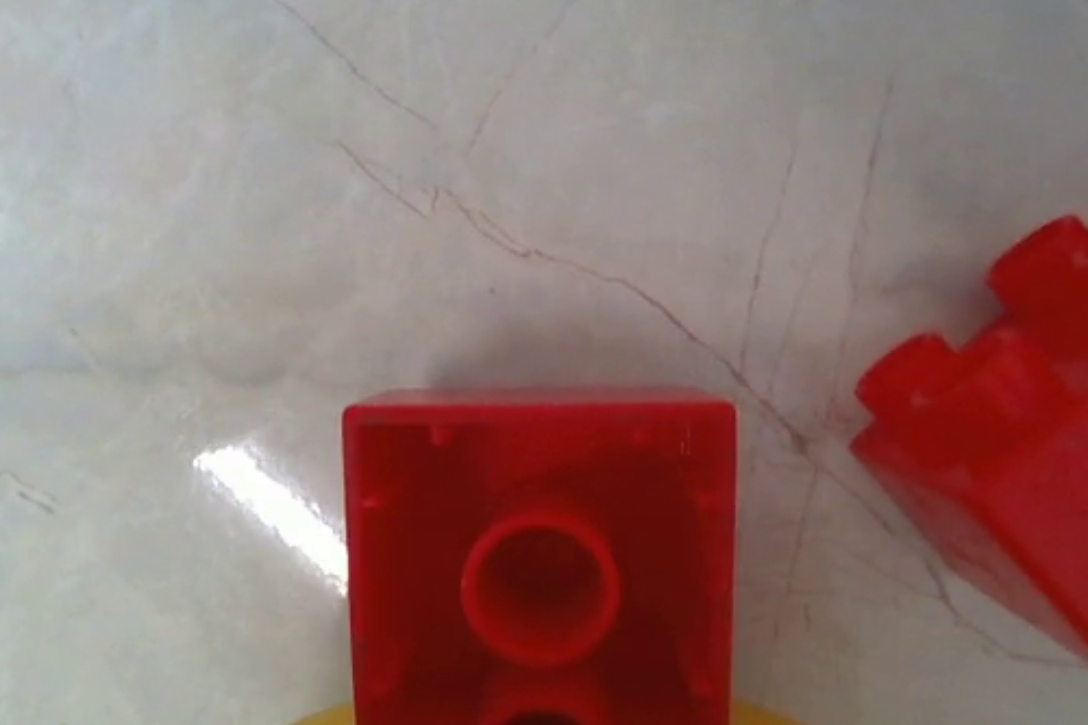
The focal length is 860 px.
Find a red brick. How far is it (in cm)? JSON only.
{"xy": [538, 604], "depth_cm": 7.5}
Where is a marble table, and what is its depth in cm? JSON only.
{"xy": [109, 234], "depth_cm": 9.5}
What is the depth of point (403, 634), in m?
0.076
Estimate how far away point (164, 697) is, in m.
0.101
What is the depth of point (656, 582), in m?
0.076
